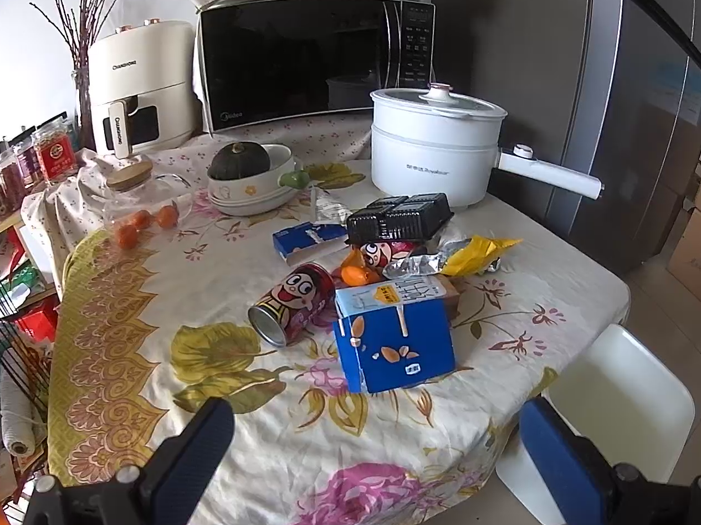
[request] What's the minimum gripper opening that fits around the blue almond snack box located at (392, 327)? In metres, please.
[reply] 0.103
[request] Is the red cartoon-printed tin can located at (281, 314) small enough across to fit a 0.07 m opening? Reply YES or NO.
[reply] YES
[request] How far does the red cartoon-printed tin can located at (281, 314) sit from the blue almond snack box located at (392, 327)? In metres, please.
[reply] 0.103
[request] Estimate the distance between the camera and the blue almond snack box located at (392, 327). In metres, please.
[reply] 0.294
